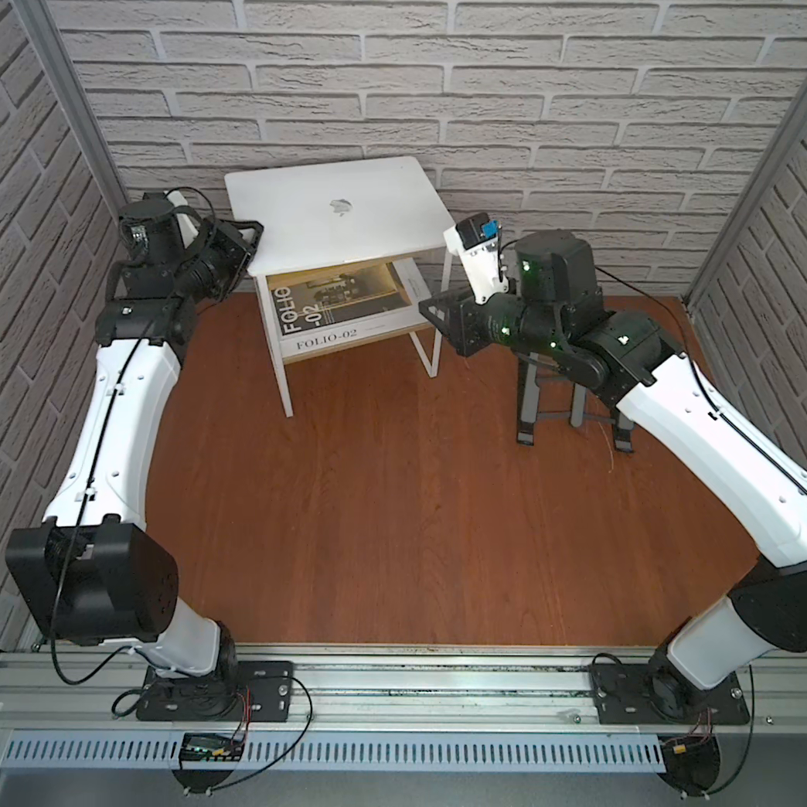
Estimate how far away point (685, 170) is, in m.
1.034
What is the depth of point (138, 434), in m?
0.481
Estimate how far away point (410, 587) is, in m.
0.844
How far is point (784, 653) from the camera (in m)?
0.468
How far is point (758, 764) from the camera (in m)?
0.709
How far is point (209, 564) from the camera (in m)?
0.867
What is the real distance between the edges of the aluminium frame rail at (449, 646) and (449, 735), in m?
0.108
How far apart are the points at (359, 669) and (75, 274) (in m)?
0.776
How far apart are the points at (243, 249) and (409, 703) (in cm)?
63.2
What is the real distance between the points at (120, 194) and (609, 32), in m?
0.883
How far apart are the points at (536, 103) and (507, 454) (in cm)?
59.8
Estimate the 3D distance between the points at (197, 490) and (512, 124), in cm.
82.4
